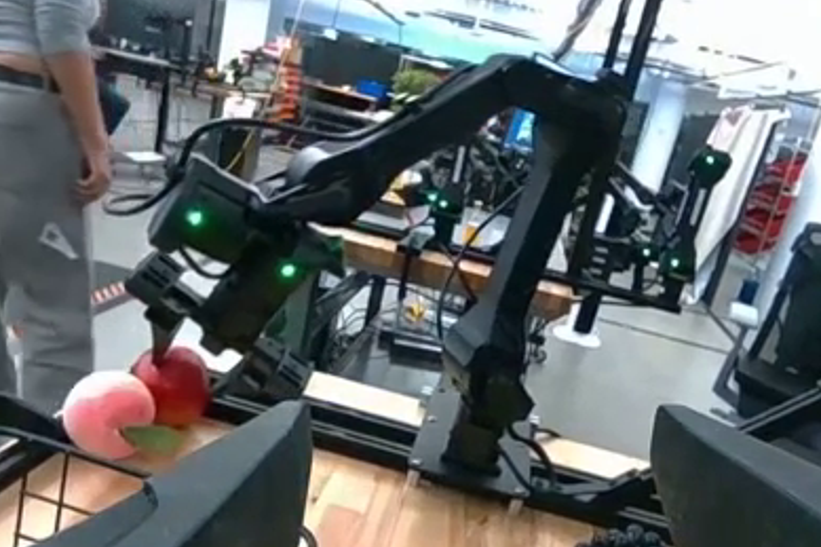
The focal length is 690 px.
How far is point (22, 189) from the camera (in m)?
1.377
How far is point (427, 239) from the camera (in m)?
1.720
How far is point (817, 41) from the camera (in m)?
4.597
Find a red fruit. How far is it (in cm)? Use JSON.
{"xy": [172, 374], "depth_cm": 66.2}
